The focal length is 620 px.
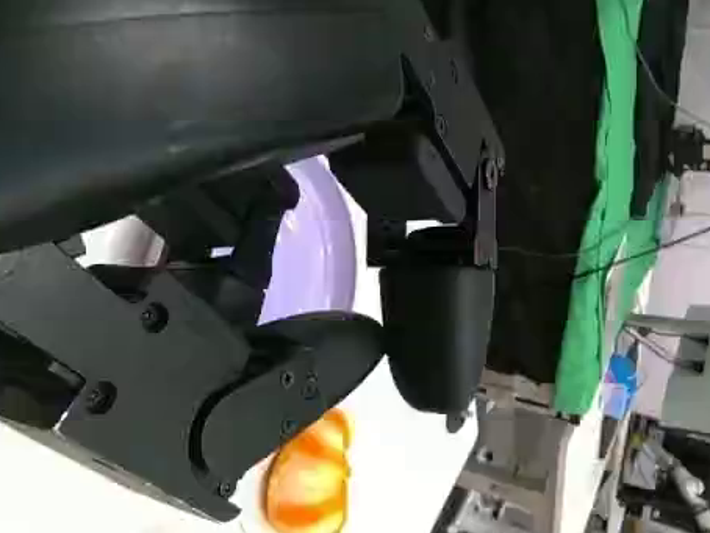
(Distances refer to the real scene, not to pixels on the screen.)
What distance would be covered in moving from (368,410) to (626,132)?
0.703 metres

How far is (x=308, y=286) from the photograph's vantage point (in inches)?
17.92

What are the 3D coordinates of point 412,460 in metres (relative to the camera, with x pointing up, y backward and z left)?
(-0.215, -0.675, -0.063)

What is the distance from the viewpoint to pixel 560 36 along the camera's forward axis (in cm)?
84.7

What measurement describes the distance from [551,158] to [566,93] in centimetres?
10.2

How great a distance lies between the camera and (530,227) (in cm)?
99.6

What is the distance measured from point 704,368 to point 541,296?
70.5cm

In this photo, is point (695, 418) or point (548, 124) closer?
point (548, 124)

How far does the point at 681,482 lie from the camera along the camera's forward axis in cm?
227.6

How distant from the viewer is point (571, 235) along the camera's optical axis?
0.963 metres

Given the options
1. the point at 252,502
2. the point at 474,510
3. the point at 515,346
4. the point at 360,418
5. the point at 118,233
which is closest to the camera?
the point at 118,233

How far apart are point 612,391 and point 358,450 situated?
108.9cm

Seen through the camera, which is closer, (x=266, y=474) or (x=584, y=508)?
(x=266, y=474)

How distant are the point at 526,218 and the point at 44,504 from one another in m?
0.830

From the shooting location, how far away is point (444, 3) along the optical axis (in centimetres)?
89.3

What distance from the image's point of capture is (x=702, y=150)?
4.002 ft

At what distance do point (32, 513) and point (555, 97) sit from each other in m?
0.821

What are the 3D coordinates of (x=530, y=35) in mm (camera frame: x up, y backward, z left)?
(334, -866, -252)

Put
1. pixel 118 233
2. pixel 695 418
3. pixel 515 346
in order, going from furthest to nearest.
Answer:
pixel 695 418
pixel 515 346
pixel 118 233

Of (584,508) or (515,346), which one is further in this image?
(584,508)

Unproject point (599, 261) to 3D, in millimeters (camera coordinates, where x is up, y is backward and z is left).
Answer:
(8, -990, -405)

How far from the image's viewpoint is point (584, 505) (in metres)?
1.496

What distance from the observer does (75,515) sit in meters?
0.326
